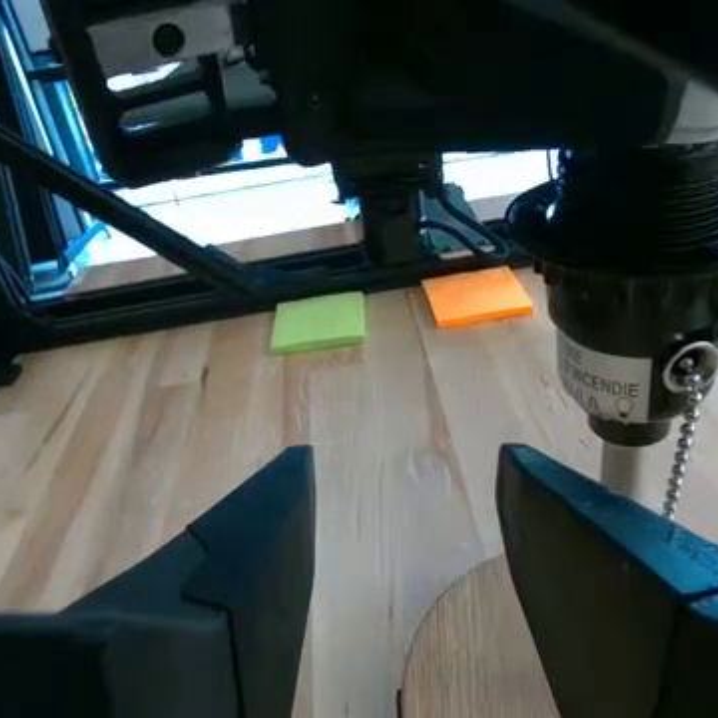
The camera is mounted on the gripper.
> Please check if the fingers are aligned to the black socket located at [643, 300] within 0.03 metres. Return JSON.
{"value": false}
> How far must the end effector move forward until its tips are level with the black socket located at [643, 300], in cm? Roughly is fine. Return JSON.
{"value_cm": 6}
